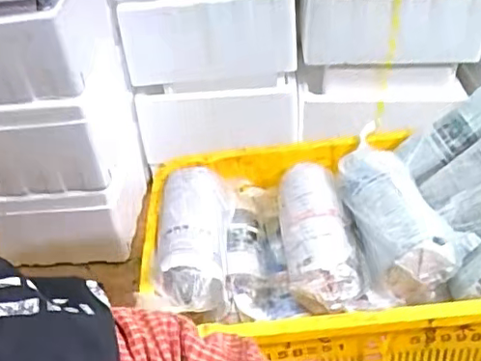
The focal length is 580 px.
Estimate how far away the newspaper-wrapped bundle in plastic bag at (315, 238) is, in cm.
97.2
